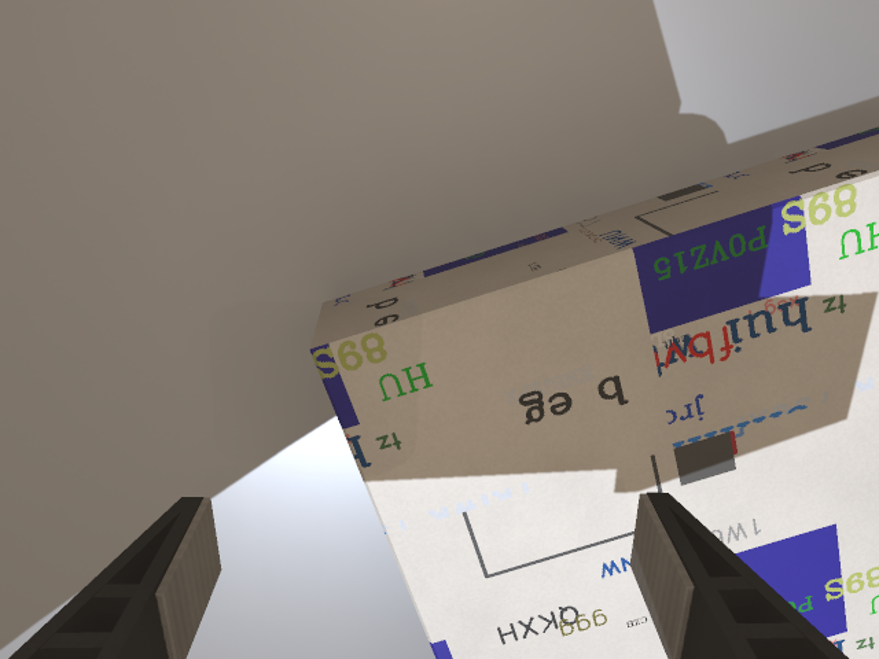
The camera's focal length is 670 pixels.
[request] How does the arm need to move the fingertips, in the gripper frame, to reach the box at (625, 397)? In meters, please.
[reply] 0.042 meters right, 0.018 meters up, 0.020 meters forward.
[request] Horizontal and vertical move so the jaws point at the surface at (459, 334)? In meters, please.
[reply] 0.007 meters right, 0.033 meters up.
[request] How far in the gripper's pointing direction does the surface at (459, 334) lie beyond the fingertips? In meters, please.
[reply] Approx. 0.018 meters.
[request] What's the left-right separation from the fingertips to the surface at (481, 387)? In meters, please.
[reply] 0.011 meters right.
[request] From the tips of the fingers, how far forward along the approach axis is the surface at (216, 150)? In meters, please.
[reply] Approx. 0.048 meters.
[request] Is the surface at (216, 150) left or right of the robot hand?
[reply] Left.
